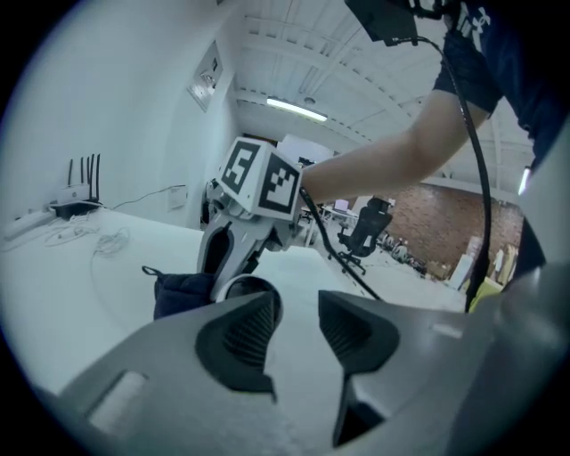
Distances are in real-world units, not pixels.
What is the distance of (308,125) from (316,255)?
3630 millimetres

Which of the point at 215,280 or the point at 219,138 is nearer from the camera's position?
the point at 215,280

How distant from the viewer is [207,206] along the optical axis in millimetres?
2142

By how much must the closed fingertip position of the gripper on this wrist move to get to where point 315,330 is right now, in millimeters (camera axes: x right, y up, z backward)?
(32, -117, -76)

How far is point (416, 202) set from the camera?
3.402 metres

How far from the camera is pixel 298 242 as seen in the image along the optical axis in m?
2.419

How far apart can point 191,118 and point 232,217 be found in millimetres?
1370

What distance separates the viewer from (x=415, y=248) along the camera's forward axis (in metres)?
3.286

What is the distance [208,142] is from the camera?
1.348 meters

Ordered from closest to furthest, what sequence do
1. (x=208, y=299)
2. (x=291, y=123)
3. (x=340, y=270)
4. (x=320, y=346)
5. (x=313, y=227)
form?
1. (x=208, y=299)
2. (x=320, y=346)
3. (x=340, y=270)
4. (x=313, y=227)
5. (x=291, y=123)

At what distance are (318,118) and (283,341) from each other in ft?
9.876

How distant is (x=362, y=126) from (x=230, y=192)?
147.91 inches

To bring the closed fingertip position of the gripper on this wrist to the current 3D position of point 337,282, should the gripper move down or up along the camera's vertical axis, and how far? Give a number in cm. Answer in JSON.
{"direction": "down", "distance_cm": 9.7}

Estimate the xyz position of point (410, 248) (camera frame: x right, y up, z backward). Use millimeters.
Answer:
(3794, -692, -3457)

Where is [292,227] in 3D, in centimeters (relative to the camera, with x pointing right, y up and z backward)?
(0.2, -0.1, -17.3)

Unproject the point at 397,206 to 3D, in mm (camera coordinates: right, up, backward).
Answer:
(3796, 727, -4059)

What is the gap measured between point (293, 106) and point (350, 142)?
2.076m

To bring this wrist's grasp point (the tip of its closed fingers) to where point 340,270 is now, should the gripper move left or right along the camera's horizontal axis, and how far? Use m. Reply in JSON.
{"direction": "right", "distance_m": 0.710}

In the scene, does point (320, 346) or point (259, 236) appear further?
point (320, 346)

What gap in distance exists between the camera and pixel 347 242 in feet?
5.864

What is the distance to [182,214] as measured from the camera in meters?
1.126

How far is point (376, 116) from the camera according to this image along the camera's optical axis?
6.443 ft

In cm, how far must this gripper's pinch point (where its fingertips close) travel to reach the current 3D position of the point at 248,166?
11.6

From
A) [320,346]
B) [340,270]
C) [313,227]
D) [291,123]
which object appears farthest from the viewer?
[291,123]

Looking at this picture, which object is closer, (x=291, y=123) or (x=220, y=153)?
(x=220, y=153)

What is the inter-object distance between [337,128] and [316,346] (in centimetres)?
392.4

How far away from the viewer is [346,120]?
2.538 metres
